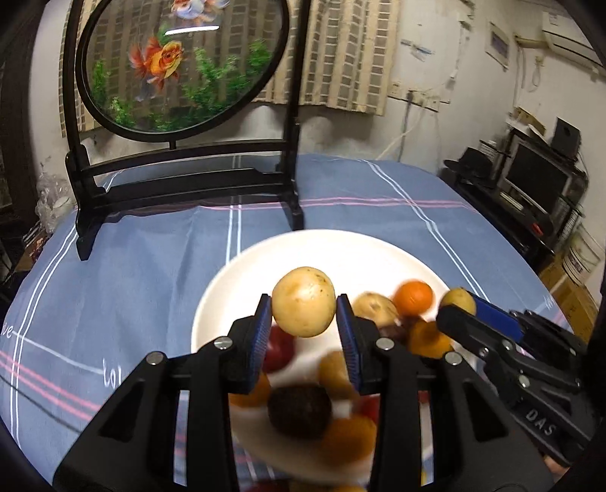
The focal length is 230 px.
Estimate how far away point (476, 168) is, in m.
0.901
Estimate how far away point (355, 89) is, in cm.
74.3
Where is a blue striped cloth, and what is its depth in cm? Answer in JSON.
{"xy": [132, 265], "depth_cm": 23.1}
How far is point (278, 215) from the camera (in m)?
0.359
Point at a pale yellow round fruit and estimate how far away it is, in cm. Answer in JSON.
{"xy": [304, 301], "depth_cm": 10.9}
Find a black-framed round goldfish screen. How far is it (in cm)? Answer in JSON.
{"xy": [181, 64], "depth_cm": 20.2}
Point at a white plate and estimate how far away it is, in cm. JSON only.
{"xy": [333, 257], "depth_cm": 26.7}
